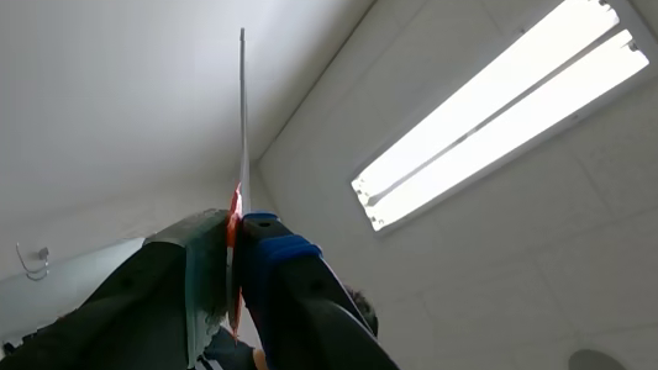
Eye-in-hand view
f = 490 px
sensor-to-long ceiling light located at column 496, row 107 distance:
1.4 meters
